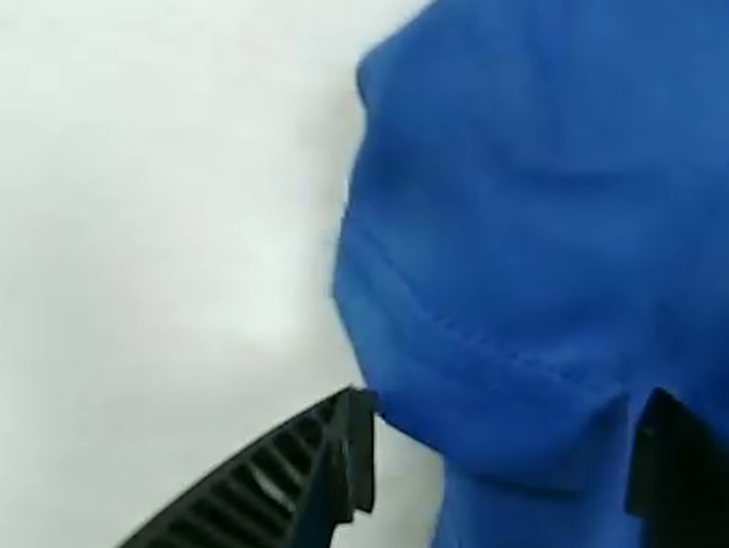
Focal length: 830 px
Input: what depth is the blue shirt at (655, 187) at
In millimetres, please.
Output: 141 millimetres
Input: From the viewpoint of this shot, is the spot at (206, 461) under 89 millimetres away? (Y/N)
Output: N
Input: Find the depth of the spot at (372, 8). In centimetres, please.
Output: 15.9 centimetres
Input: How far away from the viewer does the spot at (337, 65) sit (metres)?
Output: 0.164 metres
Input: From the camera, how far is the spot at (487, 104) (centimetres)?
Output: 14.4 centimetres
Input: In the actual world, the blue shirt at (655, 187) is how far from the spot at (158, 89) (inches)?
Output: 4.0 inches
